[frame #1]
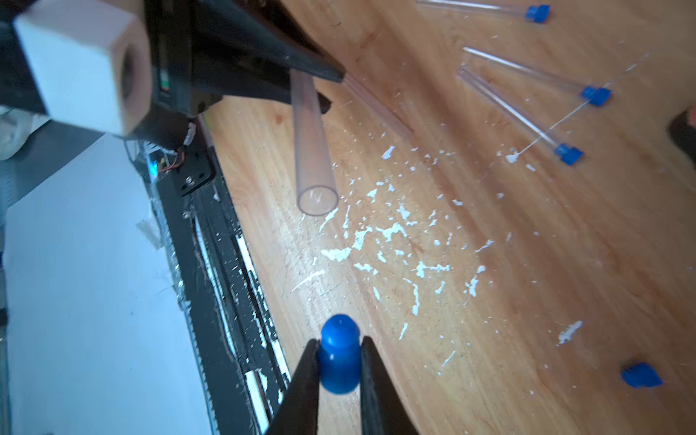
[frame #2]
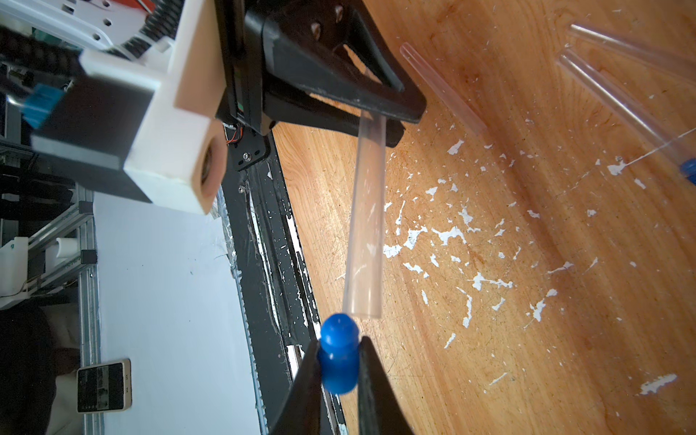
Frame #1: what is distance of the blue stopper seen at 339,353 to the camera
3.2 inches from the camera.

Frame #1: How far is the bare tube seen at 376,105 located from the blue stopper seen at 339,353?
It comes to 12.3 inches.

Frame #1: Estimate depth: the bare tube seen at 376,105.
Roughly 13.1 inches from the viewpoint.

